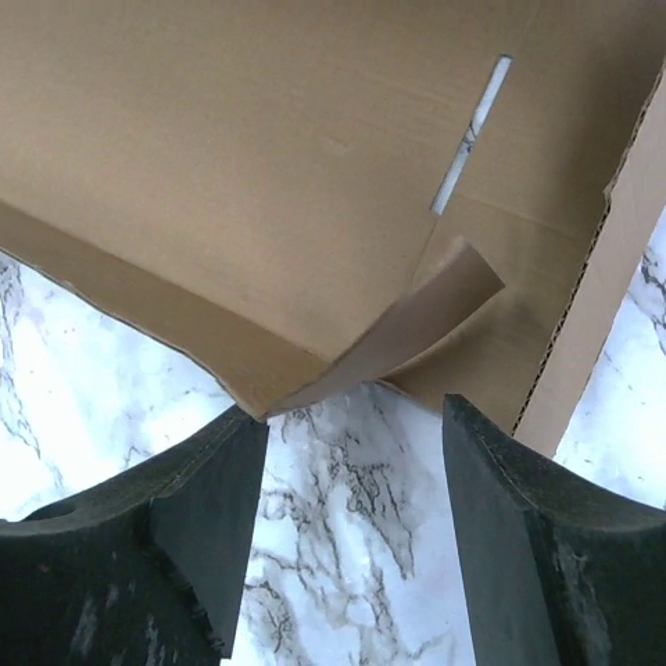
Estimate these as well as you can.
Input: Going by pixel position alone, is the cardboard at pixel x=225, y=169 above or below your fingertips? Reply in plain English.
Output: In the picture, the cardboard at pixel x=225, y=169 is above the fingertips.
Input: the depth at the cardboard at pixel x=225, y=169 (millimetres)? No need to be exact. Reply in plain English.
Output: 200 millimetres.
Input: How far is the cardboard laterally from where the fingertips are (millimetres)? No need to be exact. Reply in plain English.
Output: Approximately 48 millimetres to the left.
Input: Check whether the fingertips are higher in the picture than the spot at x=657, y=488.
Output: Yes.
